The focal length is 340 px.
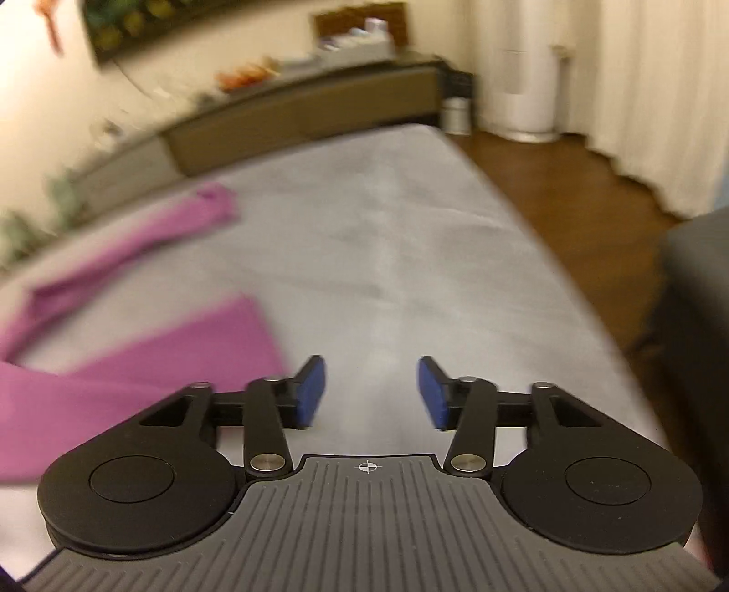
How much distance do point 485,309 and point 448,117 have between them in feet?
4.239

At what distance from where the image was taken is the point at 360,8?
1.065 meters

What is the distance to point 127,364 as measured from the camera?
242 mm

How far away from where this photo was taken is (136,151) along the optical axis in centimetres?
104.5

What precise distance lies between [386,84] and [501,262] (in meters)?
1.117

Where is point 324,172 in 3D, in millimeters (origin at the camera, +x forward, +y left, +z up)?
(410, 60, 154)

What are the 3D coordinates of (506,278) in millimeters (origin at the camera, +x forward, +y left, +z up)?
(250, -105, 12)

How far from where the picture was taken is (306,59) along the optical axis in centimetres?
117.3

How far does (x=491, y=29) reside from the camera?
939mm

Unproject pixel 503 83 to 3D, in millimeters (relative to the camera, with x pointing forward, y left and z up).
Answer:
(1093, -525, 839)

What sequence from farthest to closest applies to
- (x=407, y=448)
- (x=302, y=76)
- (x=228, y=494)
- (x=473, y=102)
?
(x=473, y=102) > (x=302, y=76) > (x=407, y=448) > (x=228, y=494)

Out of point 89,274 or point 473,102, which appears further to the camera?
point 473,102

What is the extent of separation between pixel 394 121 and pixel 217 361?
4.011 ft

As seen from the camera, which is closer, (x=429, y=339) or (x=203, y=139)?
(x=429, y=339)

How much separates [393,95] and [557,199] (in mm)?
708

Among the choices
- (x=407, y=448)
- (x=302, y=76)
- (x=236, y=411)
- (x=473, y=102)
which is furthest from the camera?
(x=473, y=102)

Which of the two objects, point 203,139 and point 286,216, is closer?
point 286,216

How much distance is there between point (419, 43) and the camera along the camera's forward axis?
1.255 m

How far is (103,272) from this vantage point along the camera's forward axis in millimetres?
345

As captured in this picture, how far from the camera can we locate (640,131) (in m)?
0.915

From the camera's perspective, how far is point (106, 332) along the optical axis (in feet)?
0.895

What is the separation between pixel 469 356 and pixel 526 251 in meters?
0.117

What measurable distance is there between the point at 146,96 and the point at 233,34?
49.7 cm
